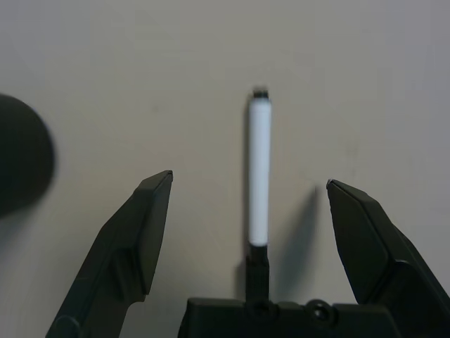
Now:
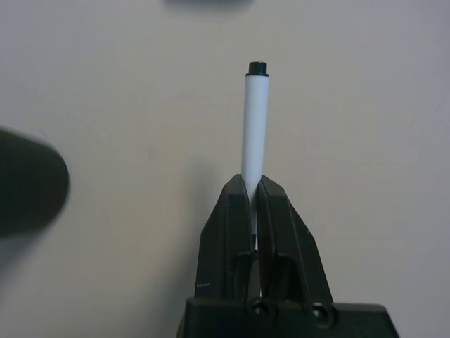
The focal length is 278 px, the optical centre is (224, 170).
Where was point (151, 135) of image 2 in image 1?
[146, 89]
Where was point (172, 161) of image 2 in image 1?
[176, 123]
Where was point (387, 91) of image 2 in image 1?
out of view
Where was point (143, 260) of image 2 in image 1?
hidden
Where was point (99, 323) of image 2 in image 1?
hidden
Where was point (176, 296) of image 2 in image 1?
[191, 279]
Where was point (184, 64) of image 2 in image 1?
out of view
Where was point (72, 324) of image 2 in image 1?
hidden
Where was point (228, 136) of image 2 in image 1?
[248, 88]
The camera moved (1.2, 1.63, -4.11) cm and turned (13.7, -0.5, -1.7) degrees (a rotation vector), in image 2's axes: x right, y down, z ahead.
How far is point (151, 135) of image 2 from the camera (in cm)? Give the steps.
Same point in image 1: (146, 89)
Lens distortion: small
Without the rotation = (146, 89) rotated by (-13.7, 0.5, 1.7) degrees = (153, 156)
Parallax in y = 156 - 135 = 21 px
Pixels from centre = 156 - 170 = -14 px
Depth = (focal length * move down - pixels from centre * move ahead) / parallax = (278 * 1.63 - (-14) * (-4.11)) / 21 = (453.14 - 57.54) / 21 = 395.6 / 21 = 18.8 cm
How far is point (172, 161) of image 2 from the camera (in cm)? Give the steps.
Same point in image 1: (176, 123)
Lens distortion: small
Without the rotation = (176, 123) rotated by (-13.7, 0.5, 1.7) degrees = (179, 189)
Parallax in y = 189 - 161 = 28 px
Pixels from centre = 189 - 170 = 19 px
Depth = (focal length * move down - pixels from centre * move ahead) / parallax = (278 * 1.63 - 19 * (-4.11)) / 28 = (453.14 - (-78.09)) / 28 = 531.23 / 28 = 19.0 cm
